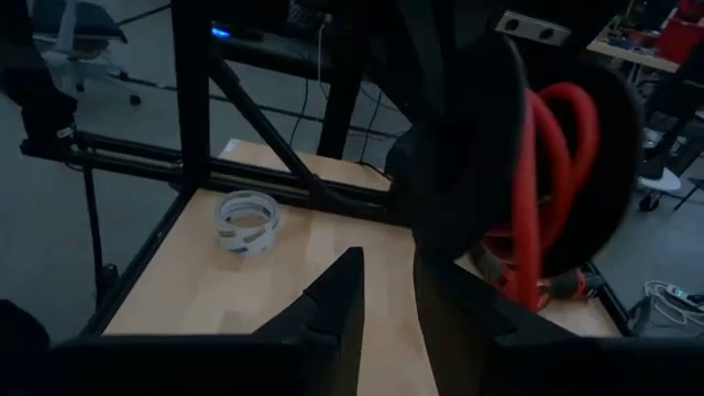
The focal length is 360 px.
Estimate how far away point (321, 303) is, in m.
0.068
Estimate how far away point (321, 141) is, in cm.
105.2
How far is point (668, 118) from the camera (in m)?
1.500
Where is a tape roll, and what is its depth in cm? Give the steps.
Location: (245, 240)
Edge pixels: (216, 222), (278, 222)
Span in pixels = 278 - 216 = 62 px
Physical span ~ 8.8 cm
Depth = focal length * physical span / span in pixels = 360 * 8.8 / 62 = 51.1 cm
